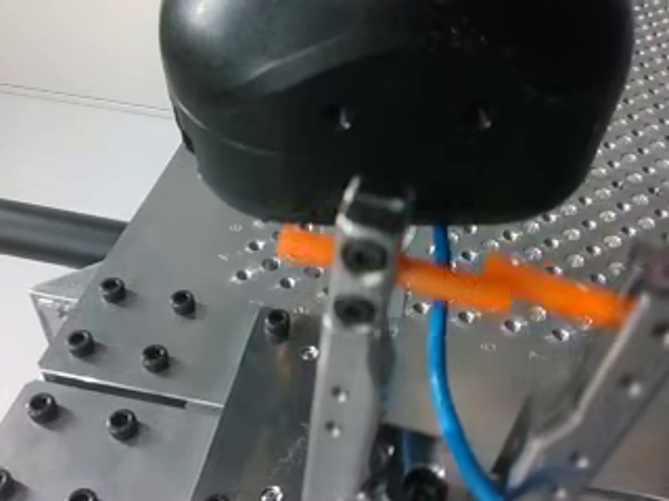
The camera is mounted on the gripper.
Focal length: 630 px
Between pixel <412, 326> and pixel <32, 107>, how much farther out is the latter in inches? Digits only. 51.0
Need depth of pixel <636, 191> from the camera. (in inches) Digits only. 14.1
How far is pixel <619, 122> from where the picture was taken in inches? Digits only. 16.2
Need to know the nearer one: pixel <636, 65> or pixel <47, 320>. pixel <47, 320>
